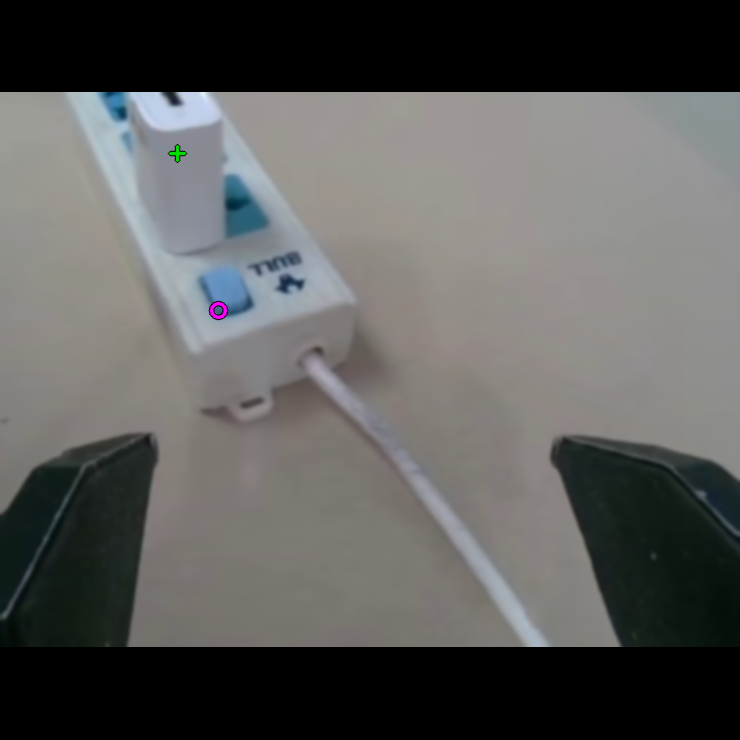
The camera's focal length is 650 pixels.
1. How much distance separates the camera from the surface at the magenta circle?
About 19.6 cm.
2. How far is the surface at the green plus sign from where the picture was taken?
About 18.5 cm.
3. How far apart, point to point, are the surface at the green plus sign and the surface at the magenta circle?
About 4.7 cm.
